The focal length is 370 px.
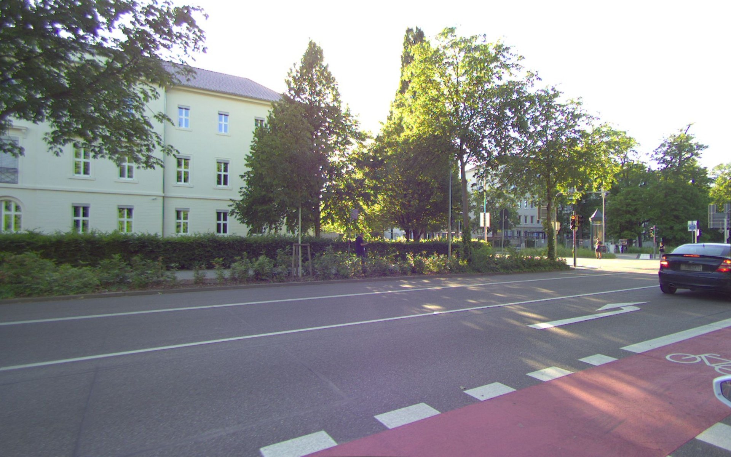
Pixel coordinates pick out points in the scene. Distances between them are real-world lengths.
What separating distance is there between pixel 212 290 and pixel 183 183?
22.7m

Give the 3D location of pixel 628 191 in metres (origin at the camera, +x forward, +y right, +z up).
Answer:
(53.61, 37.26, 5.45)

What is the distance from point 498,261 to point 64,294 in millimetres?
16964

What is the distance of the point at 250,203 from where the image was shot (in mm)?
22833

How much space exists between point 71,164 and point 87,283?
71.2 ft

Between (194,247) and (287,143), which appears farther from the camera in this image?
(194,247)

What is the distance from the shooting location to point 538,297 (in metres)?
9.13

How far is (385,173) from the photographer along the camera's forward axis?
2307 centimetres

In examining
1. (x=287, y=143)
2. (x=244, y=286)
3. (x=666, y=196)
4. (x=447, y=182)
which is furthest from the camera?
(x=666, y=196)

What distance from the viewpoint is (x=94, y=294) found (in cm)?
989

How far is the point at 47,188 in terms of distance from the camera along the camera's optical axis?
25.6 m

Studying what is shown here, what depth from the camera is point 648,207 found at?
53181 mm

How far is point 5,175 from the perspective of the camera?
80.8ft

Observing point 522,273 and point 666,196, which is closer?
point 522,273

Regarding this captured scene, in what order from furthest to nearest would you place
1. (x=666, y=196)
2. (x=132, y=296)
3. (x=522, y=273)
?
(x=666, y=196), (x=522, y=273), (x=132, y=296)

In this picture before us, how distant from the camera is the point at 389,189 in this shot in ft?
86.8

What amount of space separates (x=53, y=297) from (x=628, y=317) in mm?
12984

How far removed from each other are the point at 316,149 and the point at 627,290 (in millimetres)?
10838

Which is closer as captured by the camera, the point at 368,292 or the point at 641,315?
the point at 641,315

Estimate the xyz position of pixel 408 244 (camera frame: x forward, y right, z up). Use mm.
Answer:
(23375, 2508, -789)

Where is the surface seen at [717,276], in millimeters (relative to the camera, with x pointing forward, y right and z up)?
(9233, 8613, -1065)

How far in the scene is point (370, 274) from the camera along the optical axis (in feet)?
48.6

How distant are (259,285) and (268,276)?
5.15 feet
